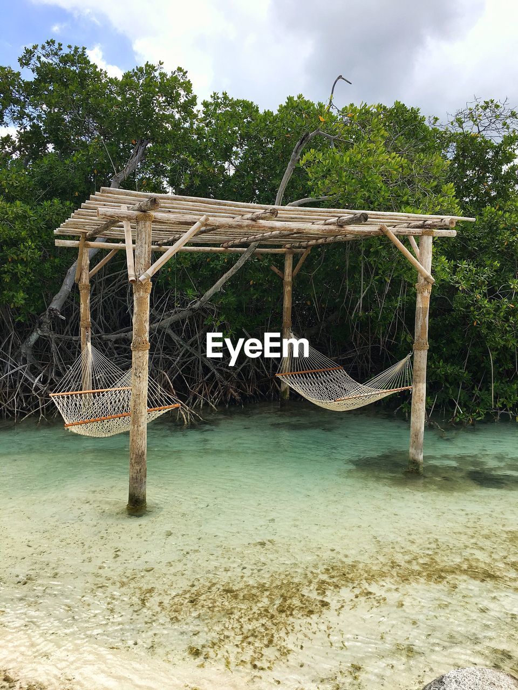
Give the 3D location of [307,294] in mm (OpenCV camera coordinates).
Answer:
(570, -602, 6355)

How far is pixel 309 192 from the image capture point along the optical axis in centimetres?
556

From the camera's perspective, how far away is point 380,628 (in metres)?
2.05

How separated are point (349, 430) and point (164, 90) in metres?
3.95

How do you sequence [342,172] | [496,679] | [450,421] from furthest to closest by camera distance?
[450,421] → [342,172] → [496,679]

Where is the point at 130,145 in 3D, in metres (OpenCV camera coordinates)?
(-1.42, -2.20, 5.93)

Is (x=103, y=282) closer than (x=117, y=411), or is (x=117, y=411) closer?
(x=117, y=411)

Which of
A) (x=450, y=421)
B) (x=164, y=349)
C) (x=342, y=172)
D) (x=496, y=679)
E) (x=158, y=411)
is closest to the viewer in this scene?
(x=496, y=679)

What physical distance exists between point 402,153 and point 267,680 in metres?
4.83

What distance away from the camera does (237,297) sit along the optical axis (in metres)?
6.07

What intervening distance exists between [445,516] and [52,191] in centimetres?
478

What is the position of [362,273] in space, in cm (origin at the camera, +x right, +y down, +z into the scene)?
(89, -62, 465)

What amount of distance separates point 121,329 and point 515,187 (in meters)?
4.73

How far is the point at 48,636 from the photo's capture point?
200cm

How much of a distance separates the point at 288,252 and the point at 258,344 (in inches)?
54.4

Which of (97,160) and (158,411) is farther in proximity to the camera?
(97,160)

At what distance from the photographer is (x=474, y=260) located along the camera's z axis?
17.6 feet

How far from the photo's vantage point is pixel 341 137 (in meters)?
5.00

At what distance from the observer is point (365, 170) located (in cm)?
432

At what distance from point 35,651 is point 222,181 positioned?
4728 mm

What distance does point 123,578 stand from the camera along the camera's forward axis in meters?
2.40

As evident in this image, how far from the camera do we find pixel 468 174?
20.0 ft

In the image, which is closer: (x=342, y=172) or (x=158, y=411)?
(x=158, y=411)
